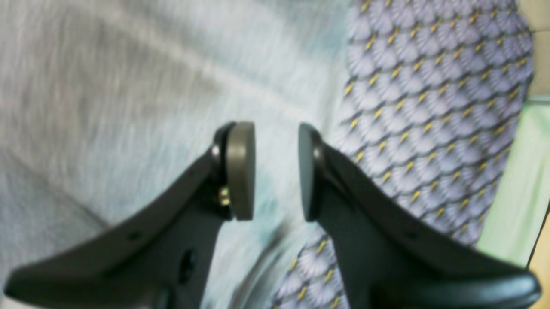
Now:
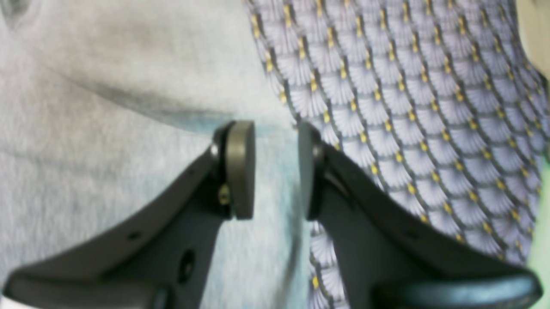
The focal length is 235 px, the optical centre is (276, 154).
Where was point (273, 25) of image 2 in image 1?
out of view
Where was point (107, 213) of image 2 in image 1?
[132, 73]
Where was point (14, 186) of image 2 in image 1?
[17, 18]
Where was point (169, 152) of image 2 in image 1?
[203, 16]
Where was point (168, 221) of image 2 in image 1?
on the gripper
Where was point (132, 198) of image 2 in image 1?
[161, 61]
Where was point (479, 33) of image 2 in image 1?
out of view
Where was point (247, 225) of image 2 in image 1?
[277, 112]
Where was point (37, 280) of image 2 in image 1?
on the gripper
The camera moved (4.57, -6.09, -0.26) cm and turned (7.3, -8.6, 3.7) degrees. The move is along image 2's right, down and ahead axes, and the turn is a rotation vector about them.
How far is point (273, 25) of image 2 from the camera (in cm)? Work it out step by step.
Match in image 1: out of view, so can't triangulate
Estimated depth ≈ 18.3 cm
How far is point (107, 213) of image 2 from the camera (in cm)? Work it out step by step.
Match in image 1: (132, 73)
Lens distortion: small
With the camera's turn undone = (132, 73) rotated by (-7.3, 8.6, -3.7) degrees = (177, 117)
Parallax in y = 117 - 213 = -96 px
Pixels from centre = 117 - 154 = -37 px
Depth = (focal length × move down - pixels from centre × move ahead) / parallax = (235 × (-6.09) - (-37) × (-0.26)) / (-96) = (-1431.15 - 9.62) / (-96) = -1440.77 / (-96) = 15.0 cm
